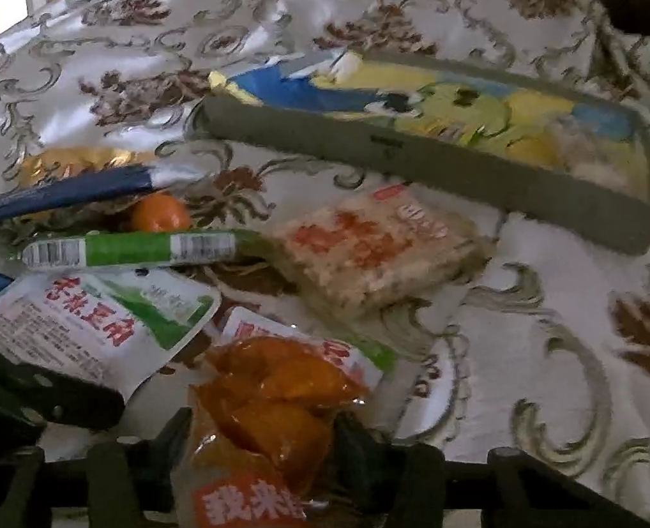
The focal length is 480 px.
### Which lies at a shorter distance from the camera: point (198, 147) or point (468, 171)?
point (468, 171)

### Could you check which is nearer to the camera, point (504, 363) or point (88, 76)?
point (504, 363)

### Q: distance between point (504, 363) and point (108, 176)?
24.7cm

